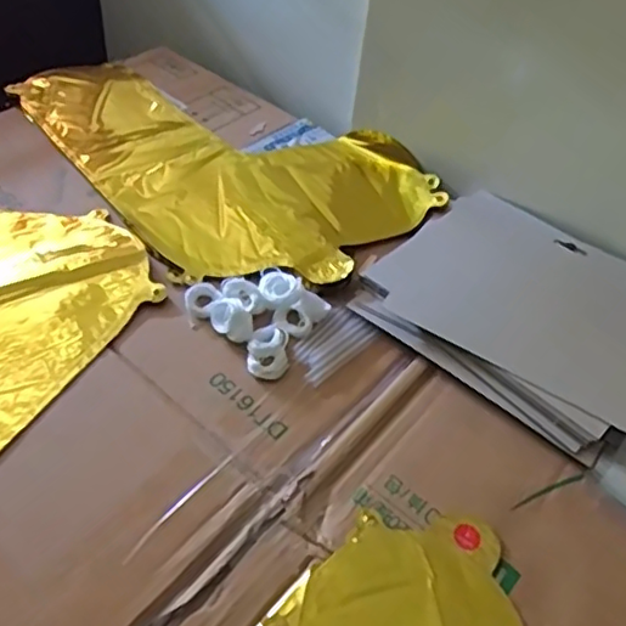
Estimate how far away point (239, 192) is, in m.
0.652
